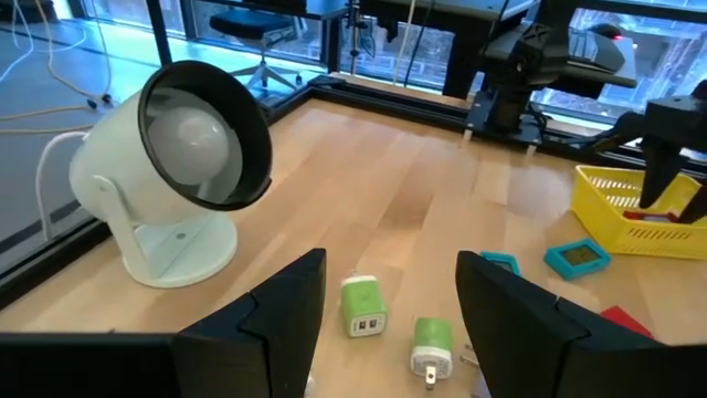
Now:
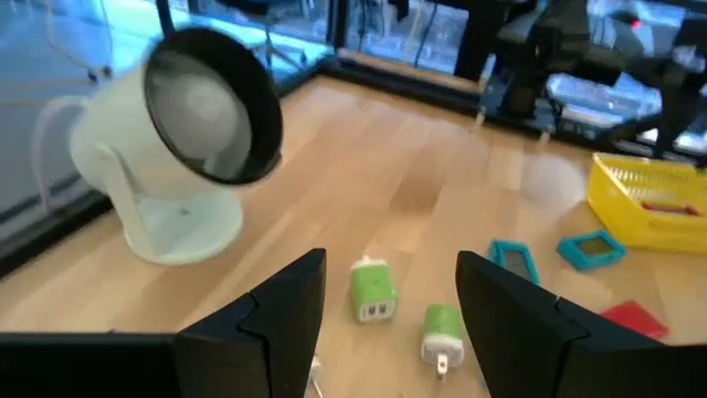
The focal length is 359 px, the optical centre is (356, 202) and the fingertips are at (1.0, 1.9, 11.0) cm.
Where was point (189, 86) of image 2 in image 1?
[181, 118]
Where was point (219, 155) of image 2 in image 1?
[212, 181]
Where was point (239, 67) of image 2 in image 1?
[228, 98]
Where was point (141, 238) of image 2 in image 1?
[139, 263]
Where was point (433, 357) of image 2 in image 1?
[422, 369]
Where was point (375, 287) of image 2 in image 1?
[365, 302]
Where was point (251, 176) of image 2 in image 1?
[243, 200]
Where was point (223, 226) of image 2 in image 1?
[218, 247]
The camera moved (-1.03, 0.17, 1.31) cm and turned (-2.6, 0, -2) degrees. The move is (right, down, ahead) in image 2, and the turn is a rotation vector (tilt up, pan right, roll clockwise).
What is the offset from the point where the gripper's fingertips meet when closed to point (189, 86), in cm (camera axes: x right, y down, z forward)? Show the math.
Match in image 1: (181, 118)
Lens distortion: small
Without the rotation = (181, 118) rotated by (2.6, 0, 2) degrees = (182, 94)
Shift in y = 94 − 86 = 8 px, too small to triangulate
Estimated depth ≈ 24.0 cm
Right of the camera = (x − centre x) × depth ÷ focal length = (189 − 356) × 24.0 ÷ 359 = -11.2 cm
Down from the camera = (y − centre y) × depth ÷ focal length = (86 − 202) × 24.0 ÷ 359 = -7.8 cm
From the fingertips = (right, down, depth) − fingertips = (-11.2, -7.8, 24.0) − (1.0, 1.9, 11.0) = (-12.2, -9.7, 13.0) cm
Between the fingers? no
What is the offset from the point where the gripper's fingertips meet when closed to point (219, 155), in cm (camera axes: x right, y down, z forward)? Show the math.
Match in image 1: (212, 181)
Lens distortion: small
Without the rotation = (212, 181) rotated by (2.6, 0, 2) degrees = (213, 160)
Shift in x = 213 − 219 = -6 px, too small to triangulate
Estimated depth ≈ 26.8 cm
Right of the camera = (x − centre x) × depth ÷ focal length = (219 − 356) × 26.8 ÷ 359 = -10.2 cm
Down from the camera = (y − centre y) × depth ÷ focal length = (155 − 202) × 26.8 ÷ 359 = -3.5 cm
From the fingertips = (right, down, depth) − fingertips = (-10.2, -3.5, 26.8) − (1.0, 1.9, 11.0) = (-11.2, -5.4, 15.8) cm
Between the fingers? no
